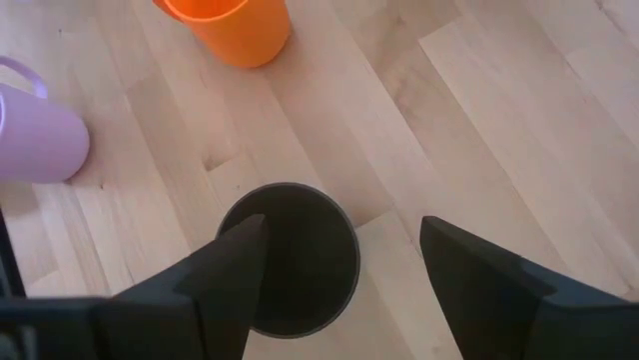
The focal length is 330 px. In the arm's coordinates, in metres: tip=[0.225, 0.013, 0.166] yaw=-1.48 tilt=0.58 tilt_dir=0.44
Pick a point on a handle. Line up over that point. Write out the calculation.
Handle: pixel (32, 78)
Where the gripper would land: (375, 237)
Gap right in the image ≈ -0.332 m
Gap up in the image ≈ 0.155 m
Image right, in the arm's axes = (cos(yaw), sin(yaw)) = (cos(-1.48), sin(-1.48)) = (0.091, -0.996)
Image up, in the arm's axes = (-sin(yaw), cos(yaw)) = (0.996, 0.091)
Move = gap right × image right + gap up × image up = -0.332 × (0.091, -0.996) + 0.155 × (0.996, 0.091) = (0.124, 0.345) m
Goal = tip + move = (0.225, 0.013) + (0.124, 0.345) = (0.349, 0.358) m
Distance to move = √(0.124² + 0.345²) = 0.367 m
Lined up already (within 0.02 m)? 0.367 ≥ 0.02, so no
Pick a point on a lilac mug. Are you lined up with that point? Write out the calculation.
Lilac mug: pixel (43, 130)
Where the gripper would land: (375, 237)
Gap right in the image ≈ -0.284 m
Gap up in the image ≈ 0.091 m
Image right, in the arm's axes = (cos(yaw), sin(yaw)) = (cos(-1.48), sin(-1.48)) = (0.091, -0.996)
Image up, in the arm's axes = (-sin(yaw), cos(yaw)) = (0.996, 0.091)
Move = gap right × image right + gap up × image up = -0.284 × (0.091, -0.996) + 0.091 × (0.996, 0.091) = (0.065, 0.291) m
Goal = tip + move = (0.225, 0.013) + (0.065, 0.291) = (0.290, 0.304) m
Distance to move = √(0.065² + 0.291²) = 0.298 m
Lined up (within 0.02 m)? 0.298 ≥ 0.02, so no
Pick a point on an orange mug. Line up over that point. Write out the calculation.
Orange mug: pixel (243, 26)
Where the gripper would land: (375, 237)
Gap right in the image ≈ -0.091 m
Gap up in the image ≈ 0.156 m
Image right, in the arm's axes = (cos(yaw), sin(yaw)) = (cos(-1.48), sin(-1.48)) = (0.091, -0.996)
Image up, in the arm's axes = (-sin(yaw), cos(yaw)) = (0.996, 0.091)
Move = gap right × image right + gap up × image up = -0.091 × (0.091, -0.996) + 0.156 × (0.996, 0.091) = (0.147, 0.105) m
Goal = tip + move = (0.225, 0.013) + (0.147, 0.105) = (0.372, 0.118) m
Distance to move = √(0.147² + 0.105²) = 0.181 m
Lined up already (within 0.02 m)? 0.181 ≥ 0.02, so no
